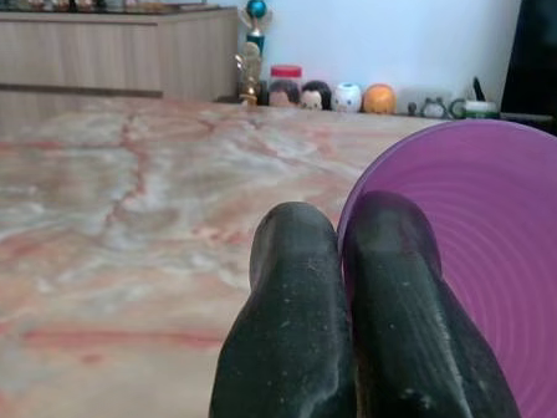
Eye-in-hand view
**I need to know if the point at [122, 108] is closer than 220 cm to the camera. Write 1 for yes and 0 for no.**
1

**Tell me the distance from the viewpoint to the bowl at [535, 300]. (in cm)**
Roughly 12.1 cm from the viewpoint.

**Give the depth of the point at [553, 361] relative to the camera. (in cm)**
I'd estimate 11.3 cm.

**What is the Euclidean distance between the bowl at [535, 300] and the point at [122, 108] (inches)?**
Straight line: 36.1 in.

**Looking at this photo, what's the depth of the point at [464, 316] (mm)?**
Somewhere near 67 mm.

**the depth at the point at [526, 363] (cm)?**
It's roughly 11.8 cm from the lens.

